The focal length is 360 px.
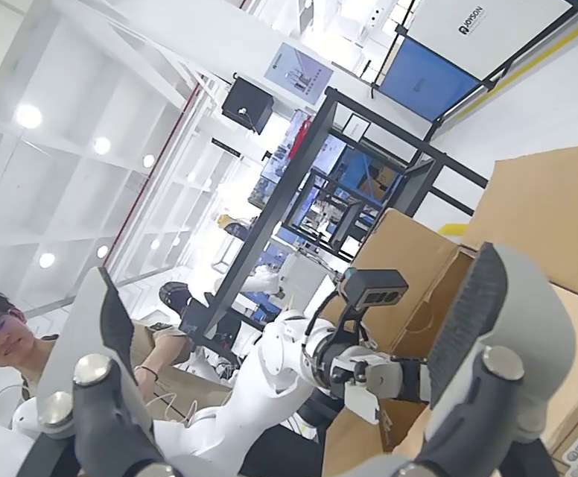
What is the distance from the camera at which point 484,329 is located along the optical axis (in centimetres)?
7.7

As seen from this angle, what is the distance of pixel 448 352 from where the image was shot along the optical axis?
0.09 metres

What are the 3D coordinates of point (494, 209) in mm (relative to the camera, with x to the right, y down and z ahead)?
(244, -31, 412)

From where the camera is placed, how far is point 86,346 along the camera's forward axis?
89 mm

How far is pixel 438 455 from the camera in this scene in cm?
6.2

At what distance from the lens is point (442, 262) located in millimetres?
499

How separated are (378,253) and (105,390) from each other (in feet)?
1.61

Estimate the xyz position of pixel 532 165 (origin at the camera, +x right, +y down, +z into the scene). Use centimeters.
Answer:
(26.0, -7.6, 36.2)

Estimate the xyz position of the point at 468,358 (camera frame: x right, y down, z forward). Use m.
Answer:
(0.038, 0.026, 0.075)

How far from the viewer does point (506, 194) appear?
15.63 inches

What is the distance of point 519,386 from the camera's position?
2.67 inches

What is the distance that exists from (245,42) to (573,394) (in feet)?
13.88

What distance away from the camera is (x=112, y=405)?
7.3 centimetres

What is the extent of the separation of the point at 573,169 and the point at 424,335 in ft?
1.00

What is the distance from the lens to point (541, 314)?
0.07 m

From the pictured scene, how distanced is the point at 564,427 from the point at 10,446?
603 mm

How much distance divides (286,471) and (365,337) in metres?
0.73
